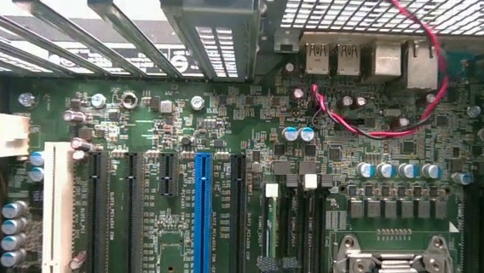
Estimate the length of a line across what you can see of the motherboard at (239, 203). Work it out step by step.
Real size: about 27.0 cm
Edge pixels: (24, 211), (465, 195)
Size in the image = sqrt((465 - 24)^2 + (211 - 195)^2) = 441 px
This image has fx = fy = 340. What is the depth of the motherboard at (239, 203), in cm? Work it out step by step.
Depth = focal length * real size / size in the image = 340 * 27.0 / 441 = 20.8 cm
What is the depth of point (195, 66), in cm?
18.0
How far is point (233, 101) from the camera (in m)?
0.204
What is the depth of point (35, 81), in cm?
19.9
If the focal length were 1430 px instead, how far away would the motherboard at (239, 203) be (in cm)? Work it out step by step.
Depth = focal length * real size / size in the image = 1430 * 27.0 / 441 = 87.6 cm
